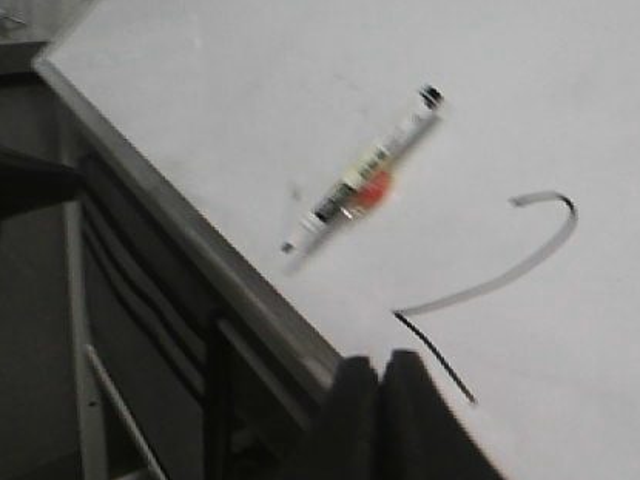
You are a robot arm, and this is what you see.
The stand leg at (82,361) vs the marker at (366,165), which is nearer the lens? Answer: The marker sits closer.
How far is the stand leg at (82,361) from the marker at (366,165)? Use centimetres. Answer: Somewhere around 90.4cm.
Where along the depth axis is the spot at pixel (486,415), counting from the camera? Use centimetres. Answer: Approximately 36.6cm.
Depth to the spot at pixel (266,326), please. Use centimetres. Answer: It's roughly 48.1cm from the lens.
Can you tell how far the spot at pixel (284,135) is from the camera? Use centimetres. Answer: The depth is 56.1cm.
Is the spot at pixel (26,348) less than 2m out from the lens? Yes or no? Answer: Yes
